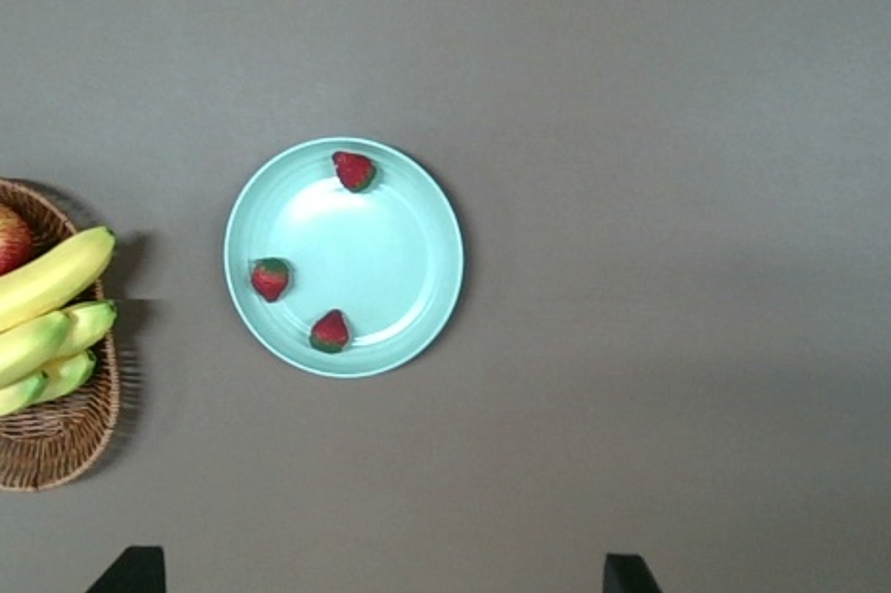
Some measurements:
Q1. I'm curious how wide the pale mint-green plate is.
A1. 19.8 cm.

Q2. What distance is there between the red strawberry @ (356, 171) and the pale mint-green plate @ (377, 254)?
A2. 7.3 cm.

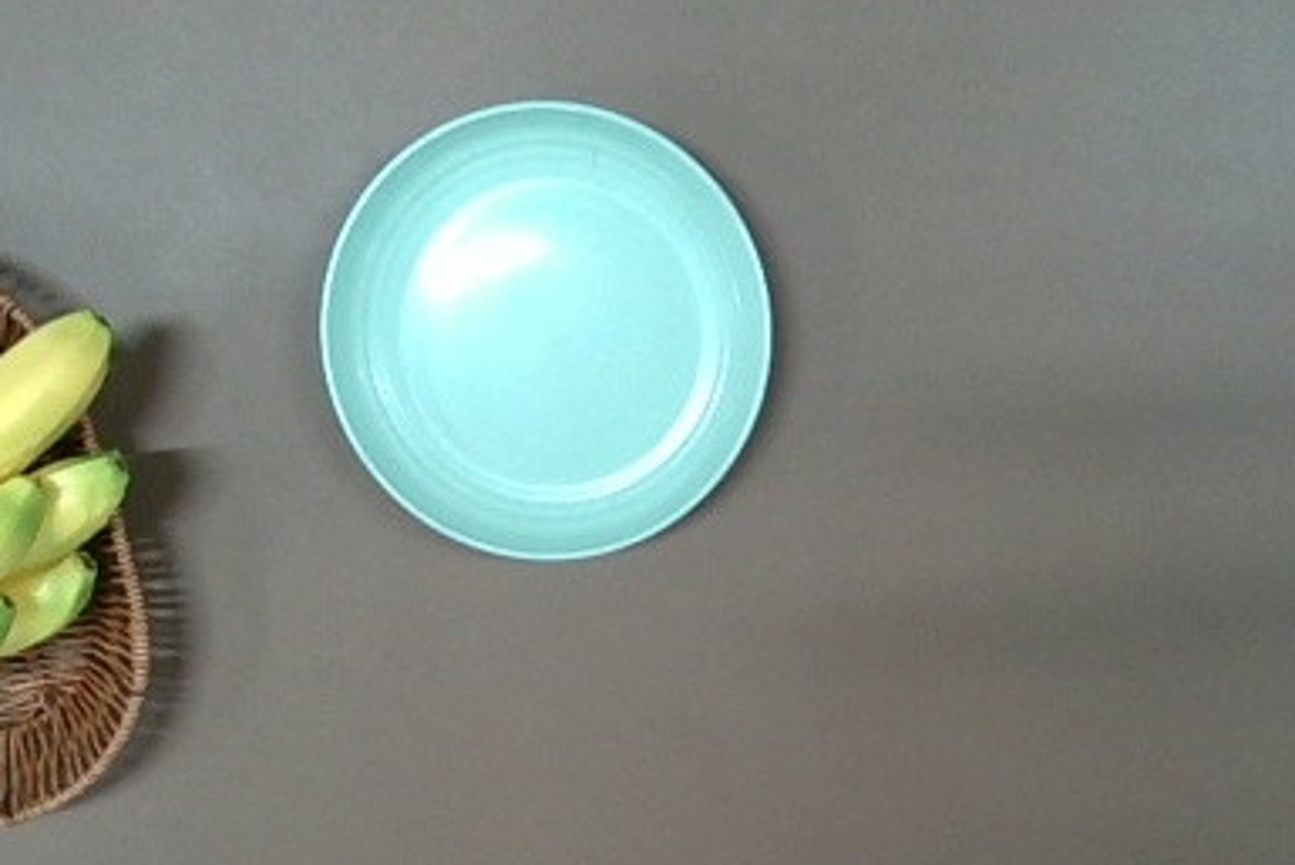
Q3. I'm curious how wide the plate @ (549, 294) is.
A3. 19.7 cm.

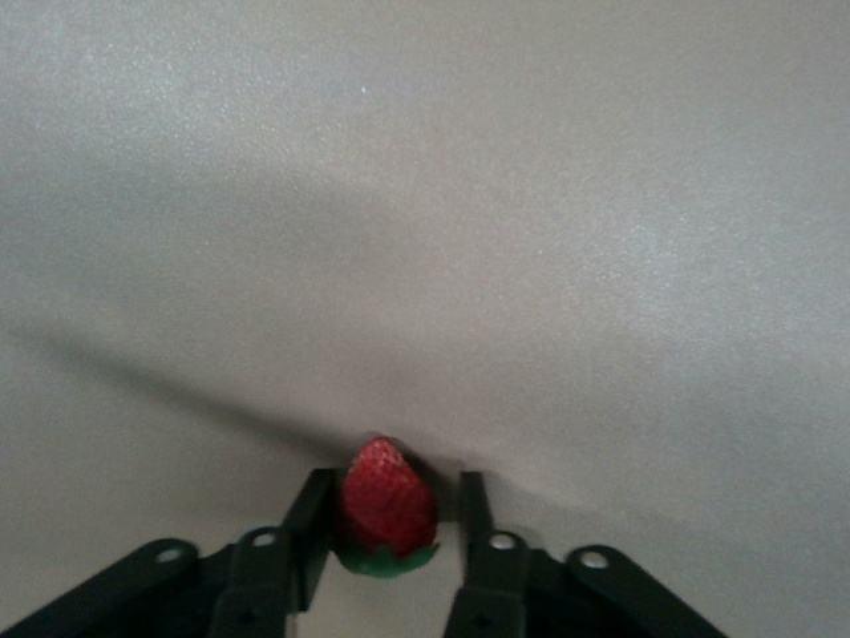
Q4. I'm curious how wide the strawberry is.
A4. 2.7 cm.

